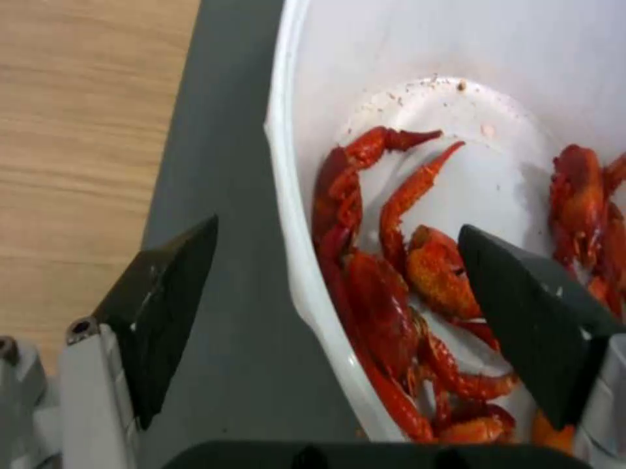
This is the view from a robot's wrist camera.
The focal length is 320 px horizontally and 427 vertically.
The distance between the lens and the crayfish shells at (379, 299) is 15.3 cm.
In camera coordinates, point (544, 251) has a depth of 19.6 cm.
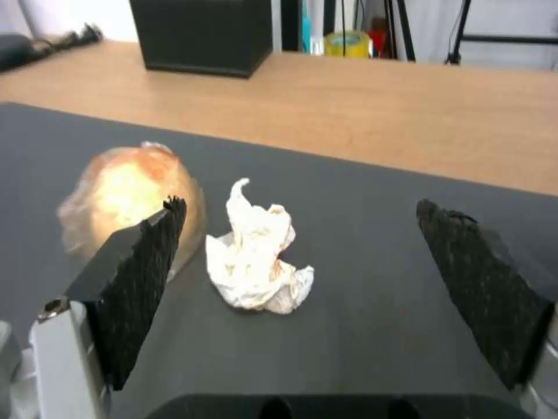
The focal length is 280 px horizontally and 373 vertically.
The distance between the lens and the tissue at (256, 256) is 17.6 cm.
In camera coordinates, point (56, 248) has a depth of 22.1 cm.
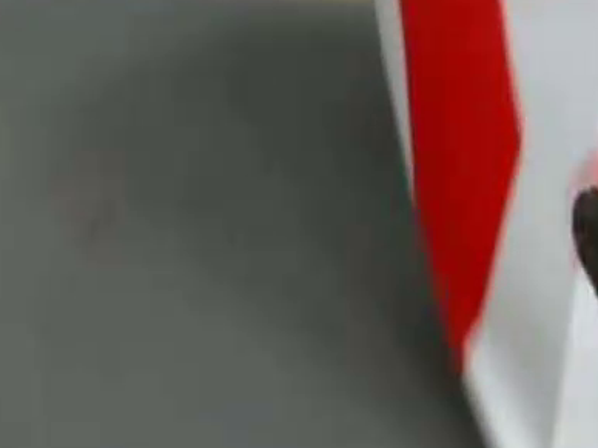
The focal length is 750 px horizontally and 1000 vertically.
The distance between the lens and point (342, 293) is 28.2 cm.
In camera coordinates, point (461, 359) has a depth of 24.6 cm.
